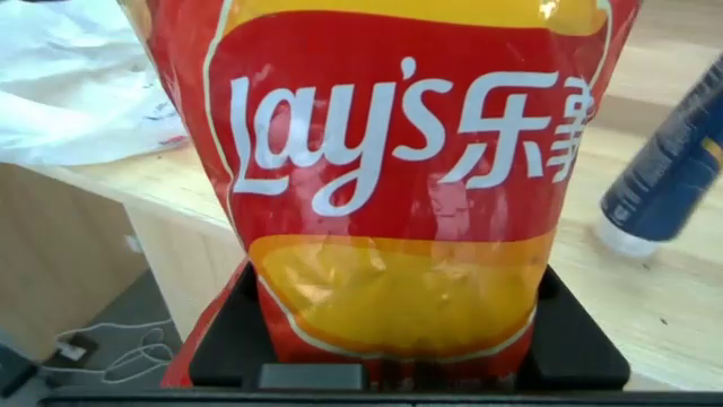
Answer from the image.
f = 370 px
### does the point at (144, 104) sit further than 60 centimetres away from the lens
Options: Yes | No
No

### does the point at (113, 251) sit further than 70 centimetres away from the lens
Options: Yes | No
Yes

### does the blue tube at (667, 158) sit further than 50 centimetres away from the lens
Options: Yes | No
No

